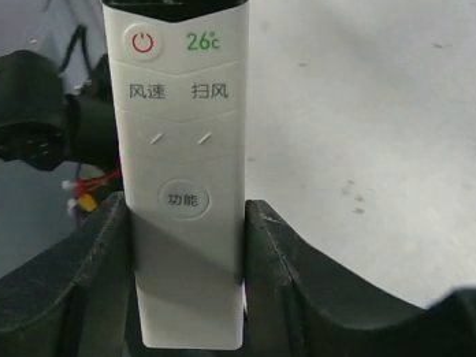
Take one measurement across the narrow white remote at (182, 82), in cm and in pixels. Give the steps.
True size ≈ 2.8 cm
Endpoints: (112, 82), (245, 82)
Size in pixels = 245 − 112 = 133 px
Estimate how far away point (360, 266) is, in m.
0.323
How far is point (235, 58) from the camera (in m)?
0.112
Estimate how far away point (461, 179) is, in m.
0.288
